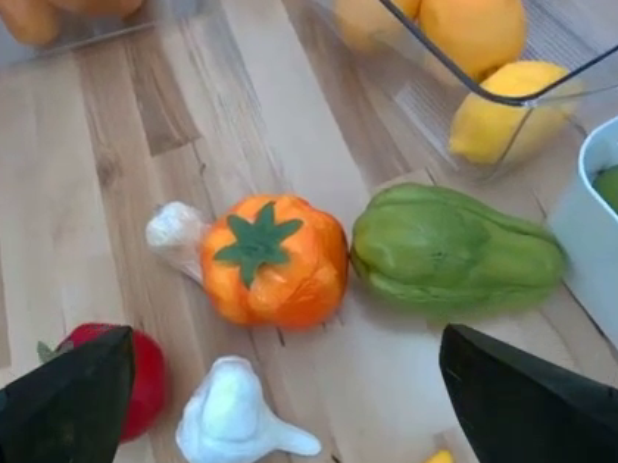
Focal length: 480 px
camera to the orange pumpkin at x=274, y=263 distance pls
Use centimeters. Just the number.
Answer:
23.6
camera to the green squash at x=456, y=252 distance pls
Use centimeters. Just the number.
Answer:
22.7
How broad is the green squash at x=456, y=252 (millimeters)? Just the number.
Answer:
62
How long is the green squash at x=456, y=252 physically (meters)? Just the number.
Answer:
0.100
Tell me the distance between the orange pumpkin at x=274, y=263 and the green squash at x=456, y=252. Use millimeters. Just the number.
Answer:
87
